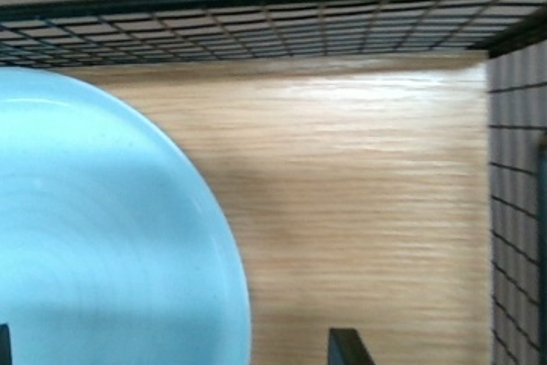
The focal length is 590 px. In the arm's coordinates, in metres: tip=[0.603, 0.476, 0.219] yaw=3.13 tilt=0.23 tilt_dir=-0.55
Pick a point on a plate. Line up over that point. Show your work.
Plate: at (5, 195)
Going straight down, the gripper lands at: (210, 295)
Offset right in the picture ≈ -0.083 m
Offset up in the picture ≈ 0.036 m
Picture right, in the arm's axes = (cos(yaw), sin(yaw)) = (cos(3.13), sin(3.13)) = (-1.000, 0.012)
Picture up, in the arm's axes = (-sin(yaw), cos(yaw)) = (-0.012, -1.000)
Move = offset right · picture right + offset up · picture up = -0.083 · (-1.000, 0.012) + 0.036 · (-0.012, -1.000) = (0.083, -0.037) m
Goal = tip + move = (0.603, 0.476) + (0.083, -0.037) = (0.686, 0.439) m
Distance to move = √(0.083² + (-0.037)²) = 0.091 m
Lined up to begin with (within 0.02 m)? 0.091 ≥ 0.02, so no
